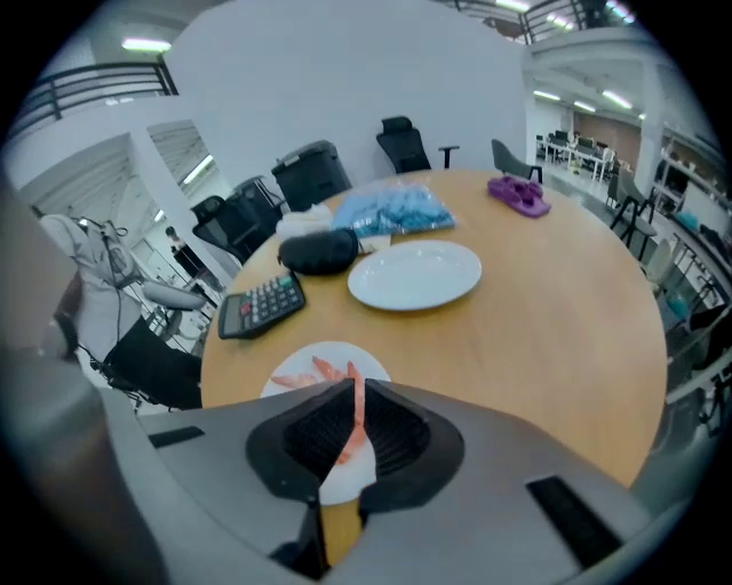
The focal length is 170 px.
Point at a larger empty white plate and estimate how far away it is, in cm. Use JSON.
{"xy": [414, 278], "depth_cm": 22.2}
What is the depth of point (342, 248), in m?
0.24
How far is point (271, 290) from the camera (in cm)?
27.9
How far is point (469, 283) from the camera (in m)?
0.18
